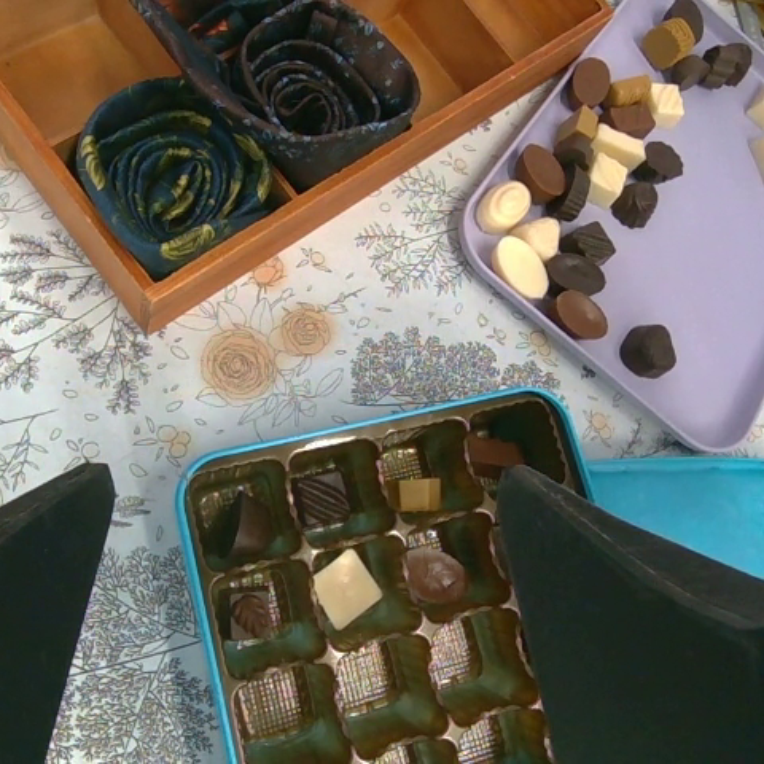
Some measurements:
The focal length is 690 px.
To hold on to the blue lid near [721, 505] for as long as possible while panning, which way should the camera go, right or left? right
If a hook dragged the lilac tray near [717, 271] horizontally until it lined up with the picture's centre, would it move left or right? left
